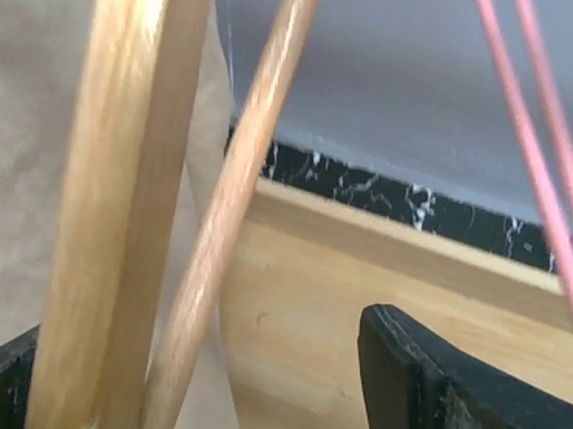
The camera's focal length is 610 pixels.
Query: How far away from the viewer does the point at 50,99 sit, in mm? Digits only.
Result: 232
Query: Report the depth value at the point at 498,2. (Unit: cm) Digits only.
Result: 44.5
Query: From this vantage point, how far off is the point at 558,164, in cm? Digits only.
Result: 52.2
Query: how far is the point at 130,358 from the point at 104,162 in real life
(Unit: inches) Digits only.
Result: 1.3
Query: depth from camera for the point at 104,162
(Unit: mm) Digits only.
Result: 74
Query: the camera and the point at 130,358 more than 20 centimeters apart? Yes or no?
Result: no
